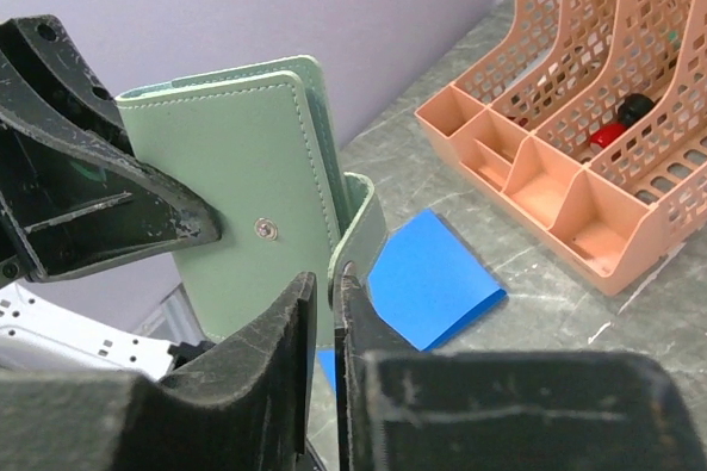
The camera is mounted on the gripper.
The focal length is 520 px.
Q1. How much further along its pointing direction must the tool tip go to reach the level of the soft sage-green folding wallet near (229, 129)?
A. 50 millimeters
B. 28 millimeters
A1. A. 50 millimeters

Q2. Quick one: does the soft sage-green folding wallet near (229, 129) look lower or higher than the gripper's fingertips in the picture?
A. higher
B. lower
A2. A. higher

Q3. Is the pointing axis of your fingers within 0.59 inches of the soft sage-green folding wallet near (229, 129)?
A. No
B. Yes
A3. A. No

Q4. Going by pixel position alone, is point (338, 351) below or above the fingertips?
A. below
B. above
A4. A. below

